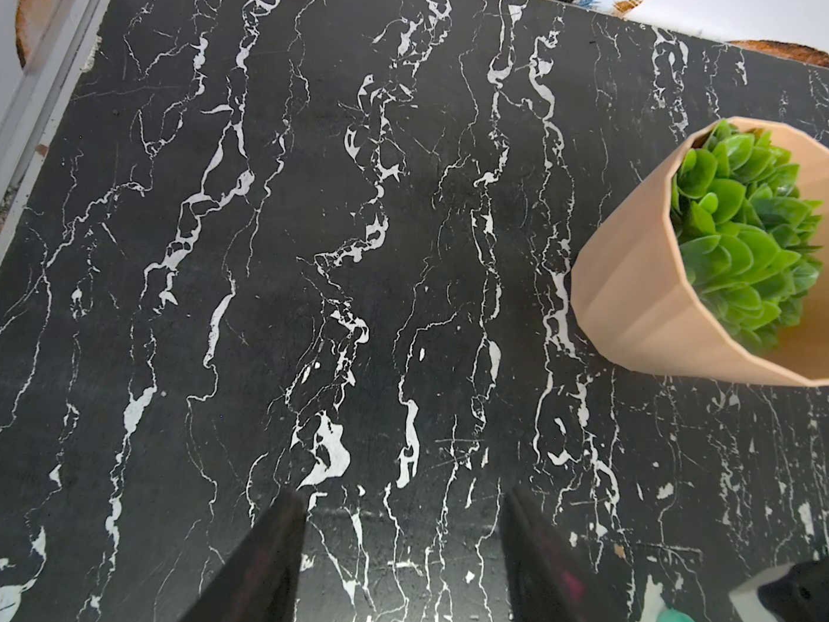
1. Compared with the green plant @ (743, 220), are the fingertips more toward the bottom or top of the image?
Bottom
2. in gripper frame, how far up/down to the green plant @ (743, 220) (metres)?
0.028 metres up
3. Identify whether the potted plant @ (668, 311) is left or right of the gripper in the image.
Right
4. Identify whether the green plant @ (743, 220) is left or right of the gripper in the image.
Right
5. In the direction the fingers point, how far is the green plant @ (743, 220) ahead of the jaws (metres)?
About 0.122 metres
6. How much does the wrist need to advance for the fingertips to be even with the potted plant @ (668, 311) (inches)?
About 4.3 inches
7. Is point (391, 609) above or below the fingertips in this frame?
Below
